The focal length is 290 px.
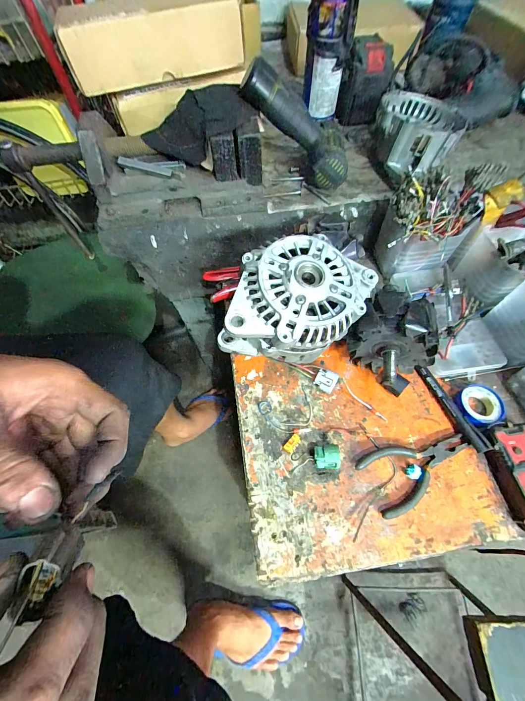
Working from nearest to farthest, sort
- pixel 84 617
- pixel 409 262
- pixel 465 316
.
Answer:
pixel 84 617
pixel 465 316
pixel 409 262

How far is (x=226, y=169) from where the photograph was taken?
1.391ft

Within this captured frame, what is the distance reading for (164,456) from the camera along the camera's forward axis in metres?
0.809

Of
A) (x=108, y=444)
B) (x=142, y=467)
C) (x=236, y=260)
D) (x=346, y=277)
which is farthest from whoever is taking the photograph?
(x=142, y=467)

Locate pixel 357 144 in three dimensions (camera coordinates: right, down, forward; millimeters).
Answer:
(181, -393, 550)

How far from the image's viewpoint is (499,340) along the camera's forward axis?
398 mm

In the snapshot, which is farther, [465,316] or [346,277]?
[465,316]

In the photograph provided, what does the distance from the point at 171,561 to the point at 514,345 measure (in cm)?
83.0

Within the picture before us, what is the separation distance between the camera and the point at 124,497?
785 mm

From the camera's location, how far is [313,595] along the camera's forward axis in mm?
666

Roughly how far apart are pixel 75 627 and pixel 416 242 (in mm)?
489

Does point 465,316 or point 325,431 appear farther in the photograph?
point 465,316

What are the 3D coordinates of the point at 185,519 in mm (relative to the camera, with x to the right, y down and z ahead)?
(-198, 434, 742)

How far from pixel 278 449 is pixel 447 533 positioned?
198mm

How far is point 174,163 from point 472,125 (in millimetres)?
542

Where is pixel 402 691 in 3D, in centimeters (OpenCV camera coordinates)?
(28.9, 70.4, 59.6)

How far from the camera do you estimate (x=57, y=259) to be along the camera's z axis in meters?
0.780

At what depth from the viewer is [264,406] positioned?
0.375 m

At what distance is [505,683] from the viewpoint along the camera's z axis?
234 mm

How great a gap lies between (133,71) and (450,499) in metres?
0.833

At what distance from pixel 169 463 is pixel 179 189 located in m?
0.681

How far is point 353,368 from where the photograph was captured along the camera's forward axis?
40.3 cm
